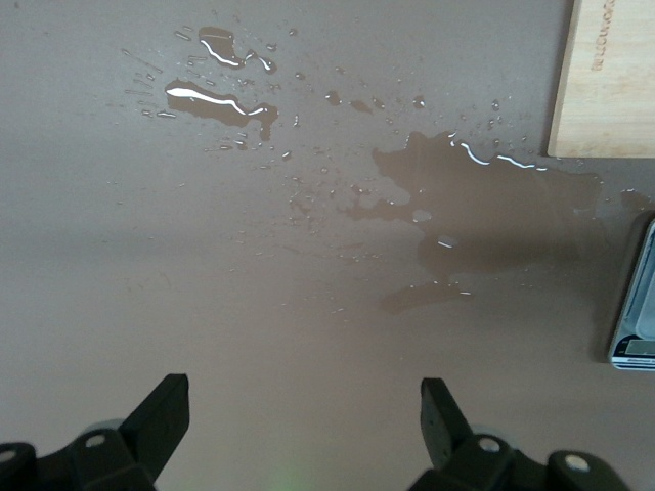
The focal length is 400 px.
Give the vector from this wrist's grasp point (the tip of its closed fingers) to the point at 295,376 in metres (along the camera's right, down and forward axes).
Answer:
(-0.037, 0.106, 0.359)

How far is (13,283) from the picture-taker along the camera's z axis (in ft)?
1.577

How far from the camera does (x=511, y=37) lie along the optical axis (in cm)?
39.3

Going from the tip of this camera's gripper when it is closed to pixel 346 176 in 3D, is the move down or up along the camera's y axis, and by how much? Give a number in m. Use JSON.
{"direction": "up", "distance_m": 0.143}

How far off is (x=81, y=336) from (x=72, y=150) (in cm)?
23.4

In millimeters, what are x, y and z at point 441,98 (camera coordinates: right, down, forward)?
(116, -158, 412)

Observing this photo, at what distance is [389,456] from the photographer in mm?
568

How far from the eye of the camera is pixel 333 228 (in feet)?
1.503

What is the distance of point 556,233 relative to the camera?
459 millimetres

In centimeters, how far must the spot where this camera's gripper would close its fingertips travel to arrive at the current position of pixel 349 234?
30.8

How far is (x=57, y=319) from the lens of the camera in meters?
0.497

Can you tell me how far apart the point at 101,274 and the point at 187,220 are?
0.431 ft

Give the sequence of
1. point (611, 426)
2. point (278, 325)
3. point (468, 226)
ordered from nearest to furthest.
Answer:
point (468, 226) < point (278, 325) < point (611, 426)

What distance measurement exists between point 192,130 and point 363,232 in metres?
0.218

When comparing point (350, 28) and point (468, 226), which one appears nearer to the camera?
point (350, 28)

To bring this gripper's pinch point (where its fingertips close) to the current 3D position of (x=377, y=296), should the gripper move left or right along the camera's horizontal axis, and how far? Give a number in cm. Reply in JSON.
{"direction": "right", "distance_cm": 6.7}

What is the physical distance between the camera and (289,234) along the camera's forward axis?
461mm

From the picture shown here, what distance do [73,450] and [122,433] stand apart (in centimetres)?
1.6

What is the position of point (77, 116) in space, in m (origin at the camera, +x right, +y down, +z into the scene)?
(-0.270, -0.143, 0.419)

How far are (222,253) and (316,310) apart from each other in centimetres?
13.3

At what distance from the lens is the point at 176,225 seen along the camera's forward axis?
45.7 cm

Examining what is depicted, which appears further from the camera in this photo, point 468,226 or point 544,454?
point 544,454

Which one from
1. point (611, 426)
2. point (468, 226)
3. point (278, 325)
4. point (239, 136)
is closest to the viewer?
point (239, 136)

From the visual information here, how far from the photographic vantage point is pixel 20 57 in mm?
401

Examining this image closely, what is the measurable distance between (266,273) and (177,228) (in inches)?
4.54

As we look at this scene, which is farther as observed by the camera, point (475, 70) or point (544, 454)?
point (544, 454)

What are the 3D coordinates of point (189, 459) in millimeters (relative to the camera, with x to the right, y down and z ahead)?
(-204, 304, 570)
